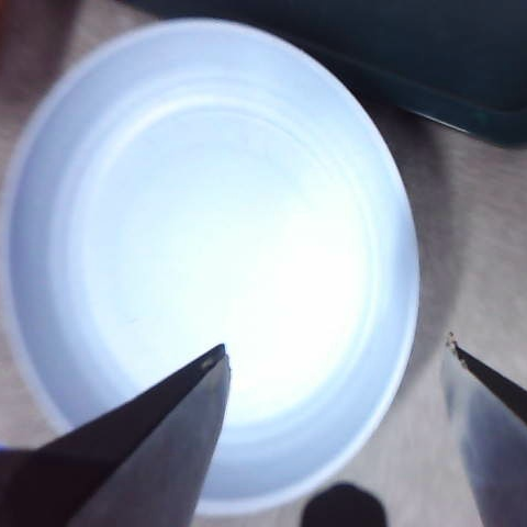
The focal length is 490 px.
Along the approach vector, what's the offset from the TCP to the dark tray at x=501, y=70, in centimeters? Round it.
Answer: 8 centimeters
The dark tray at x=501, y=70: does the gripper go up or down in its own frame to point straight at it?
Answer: up
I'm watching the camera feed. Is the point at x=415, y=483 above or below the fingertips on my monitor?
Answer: below
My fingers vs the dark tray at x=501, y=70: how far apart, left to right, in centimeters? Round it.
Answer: right 6 centimeters
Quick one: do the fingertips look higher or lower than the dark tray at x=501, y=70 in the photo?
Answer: lower
